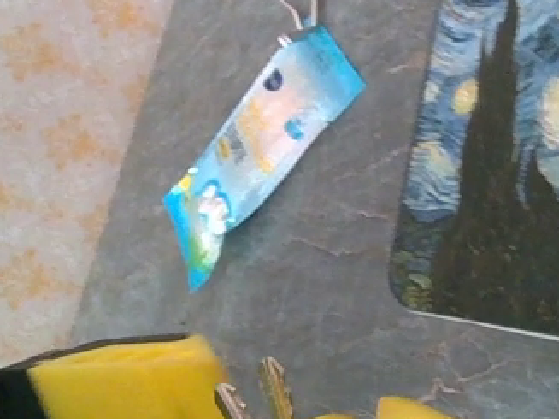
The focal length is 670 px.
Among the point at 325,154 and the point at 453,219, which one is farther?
the point at 325,154

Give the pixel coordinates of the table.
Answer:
(332, 295)

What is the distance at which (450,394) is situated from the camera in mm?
268

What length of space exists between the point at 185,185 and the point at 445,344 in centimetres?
25.7

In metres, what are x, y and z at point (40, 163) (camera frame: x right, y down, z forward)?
(-0.231, -0.046, 0.689)

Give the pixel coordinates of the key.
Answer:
(274,390)

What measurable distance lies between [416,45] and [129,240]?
1.101ft

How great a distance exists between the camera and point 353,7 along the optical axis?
0.40 m

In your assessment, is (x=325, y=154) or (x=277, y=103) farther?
(x=277, y=103)

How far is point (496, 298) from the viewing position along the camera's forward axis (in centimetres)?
17.1

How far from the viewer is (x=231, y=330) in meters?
0.42

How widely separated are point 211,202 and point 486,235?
0.939 ft

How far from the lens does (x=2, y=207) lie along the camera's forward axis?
26.65 inches

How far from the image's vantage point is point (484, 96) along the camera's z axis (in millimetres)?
192

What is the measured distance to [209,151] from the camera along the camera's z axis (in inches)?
18.47

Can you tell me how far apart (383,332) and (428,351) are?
30 mm

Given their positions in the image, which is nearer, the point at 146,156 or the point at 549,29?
the point at 549,29

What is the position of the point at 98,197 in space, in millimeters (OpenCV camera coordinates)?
(-184, -13, 723)

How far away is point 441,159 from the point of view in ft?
0.66
